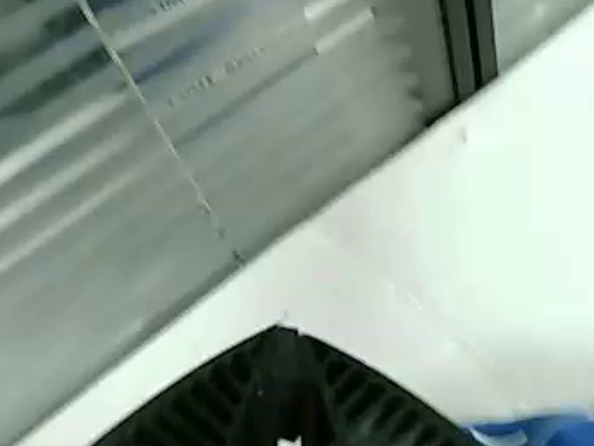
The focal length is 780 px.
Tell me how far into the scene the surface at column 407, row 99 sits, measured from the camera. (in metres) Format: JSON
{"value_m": 0.518}
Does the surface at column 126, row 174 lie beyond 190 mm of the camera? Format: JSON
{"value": true}
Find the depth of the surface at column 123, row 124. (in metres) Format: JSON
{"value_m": 0.422}
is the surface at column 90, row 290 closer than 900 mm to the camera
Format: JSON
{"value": true}
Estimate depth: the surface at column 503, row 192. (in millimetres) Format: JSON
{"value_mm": 420}
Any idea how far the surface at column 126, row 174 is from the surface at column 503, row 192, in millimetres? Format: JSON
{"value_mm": 208}
